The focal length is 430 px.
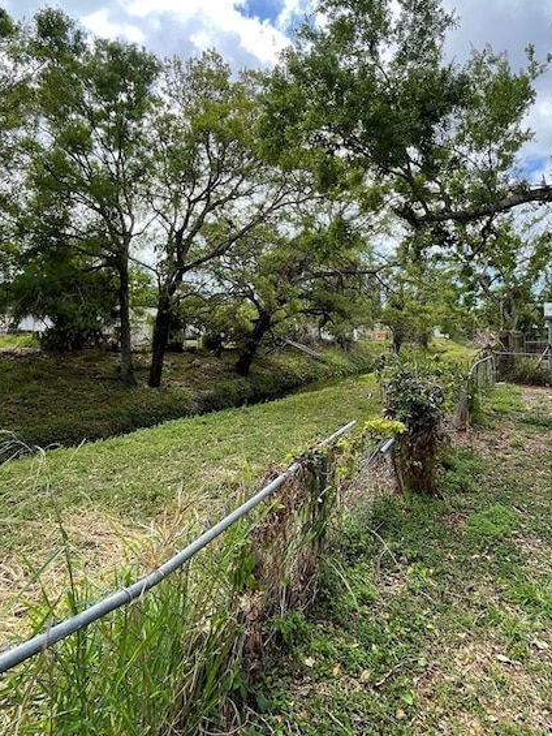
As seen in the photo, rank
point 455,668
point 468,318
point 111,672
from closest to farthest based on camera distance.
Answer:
1. point 111,672
2. point 455,668
3. point 468,318

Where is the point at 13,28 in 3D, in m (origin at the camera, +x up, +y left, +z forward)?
(6.30, 4.84, 7.33)

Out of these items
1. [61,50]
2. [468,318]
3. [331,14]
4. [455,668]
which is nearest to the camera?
[455,668]

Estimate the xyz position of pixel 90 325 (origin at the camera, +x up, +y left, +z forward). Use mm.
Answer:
(1311, 5126, 12038)

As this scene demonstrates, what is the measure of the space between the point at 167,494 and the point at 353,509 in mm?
2402

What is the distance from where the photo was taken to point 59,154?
31.4 ft

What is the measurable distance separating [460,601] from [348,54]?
7121 millimetres

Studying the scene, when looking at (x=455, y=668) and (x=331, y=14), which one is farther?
(x=331, y=14)

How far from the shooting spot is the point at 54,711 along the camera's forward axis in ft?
4.54

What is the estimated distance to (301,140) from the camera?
680 centimetres

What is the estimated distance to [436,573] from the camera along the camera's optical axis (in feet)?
10.6

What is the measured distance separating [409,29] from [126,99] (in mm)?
7105

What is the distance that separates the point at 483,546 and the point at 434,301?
13.4 metres

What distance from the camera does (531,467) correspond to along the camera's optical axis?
547 cm

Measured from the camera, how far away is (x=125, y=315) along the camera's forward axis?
471 inches

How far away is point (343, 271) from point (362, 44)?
7542 mm

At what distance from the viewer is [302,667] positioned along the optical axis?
2.41 m

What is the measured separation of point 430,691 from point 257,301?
11630 mm

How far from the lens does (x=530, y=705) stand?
221cm

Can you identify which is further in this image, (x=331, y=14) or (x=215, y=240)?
(x=215, y=240)

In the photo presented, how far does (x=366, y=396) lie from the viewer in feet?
38.5

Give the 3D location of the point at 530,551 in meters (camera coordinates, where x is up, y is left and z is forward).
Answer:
(-1.37, -1.97, 3.51)

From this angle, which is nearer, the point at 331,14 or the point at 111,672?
the point at 111,672
